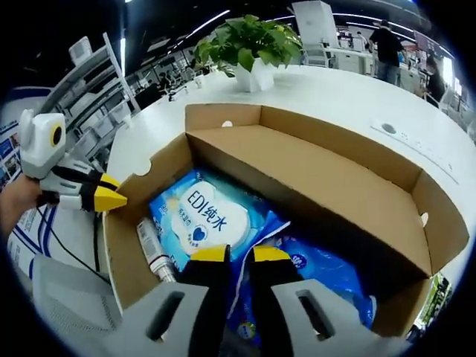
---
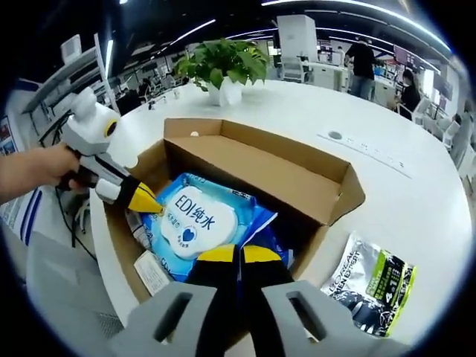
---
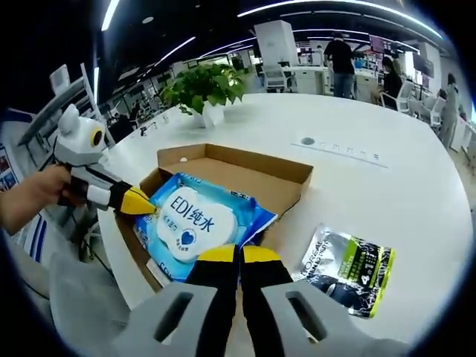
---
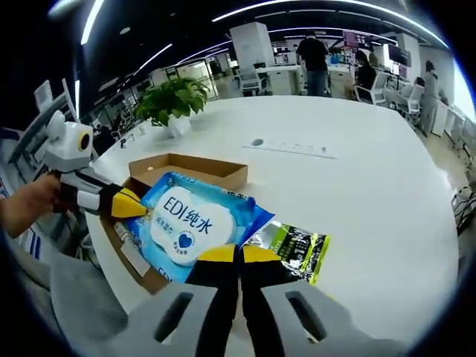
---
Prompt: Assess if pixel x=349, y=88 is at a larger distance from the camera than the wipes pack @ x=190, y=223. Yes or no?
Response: Yes

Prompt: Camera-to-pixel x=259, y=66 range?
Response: About 4375 mm

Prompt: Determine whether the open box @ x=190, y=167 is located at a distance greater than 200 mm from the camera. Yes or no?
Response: Yes

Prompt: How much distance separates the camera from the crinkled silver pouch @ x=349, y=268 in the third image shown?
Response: About 156 mm

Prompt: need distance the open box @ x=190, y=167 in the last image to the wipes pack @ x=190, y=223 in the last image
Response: About 317 mm

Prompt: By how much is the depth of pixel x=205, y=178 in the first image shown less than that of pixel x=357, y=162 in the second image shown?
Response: 66 mm

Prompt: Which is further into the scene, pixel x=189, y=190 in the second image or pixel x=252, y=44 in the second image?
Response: Pixel x=252, y=44 in the second image

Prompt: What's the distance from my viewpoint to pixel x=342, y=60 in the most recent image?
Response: About 2794 mm

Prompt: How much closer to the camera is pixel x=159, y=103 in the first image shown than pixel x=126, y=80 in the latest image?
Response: 3244 mm

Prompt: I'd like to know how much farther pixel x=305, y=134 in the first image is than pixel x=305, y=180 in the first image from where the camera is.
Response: About 117 mm

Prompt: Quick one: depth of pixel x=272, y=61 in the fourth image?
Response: About 4380 mm

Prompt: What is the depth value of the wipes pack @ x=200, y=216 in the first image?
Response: About 159 mm

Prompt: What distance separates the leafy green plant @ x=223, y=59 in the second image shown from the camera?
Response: About 443 mm

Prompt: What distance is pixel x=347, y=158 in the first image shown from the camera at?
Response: About 180 mm

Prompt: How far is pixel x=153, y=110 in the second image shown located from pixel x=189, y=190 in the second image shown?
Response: About 952 mm

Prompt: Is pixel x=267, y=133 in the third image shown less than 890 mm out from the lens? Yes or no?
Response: Yes

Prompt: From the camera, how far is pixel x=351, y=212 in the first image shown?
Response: About 74 mm

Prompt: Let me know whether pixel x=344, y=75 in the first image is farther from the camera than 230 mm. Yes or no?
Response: Yes

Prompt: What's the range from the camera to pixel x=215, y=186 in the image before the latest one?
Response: About 174 mm

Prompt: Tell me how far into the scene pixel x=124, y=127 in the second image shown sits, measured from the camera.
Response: About 775 mm

